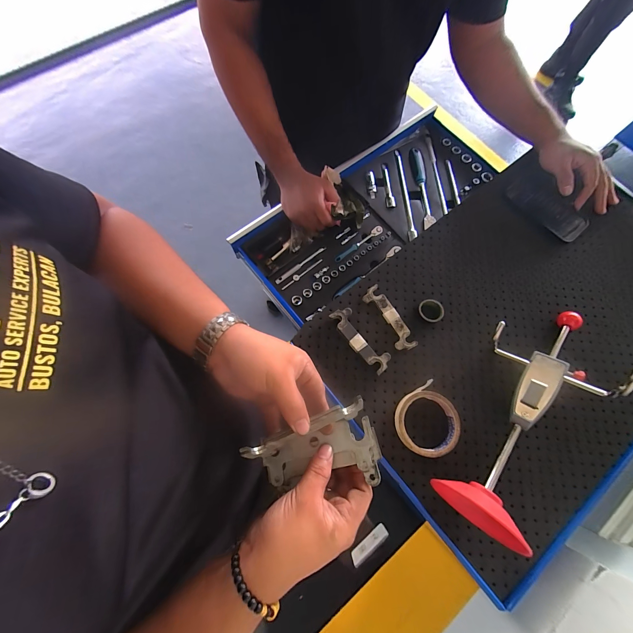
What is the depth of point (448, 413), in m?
0.412
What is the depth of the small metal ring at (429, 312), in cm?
47.4
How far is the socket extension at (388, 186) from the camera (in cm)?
65.8
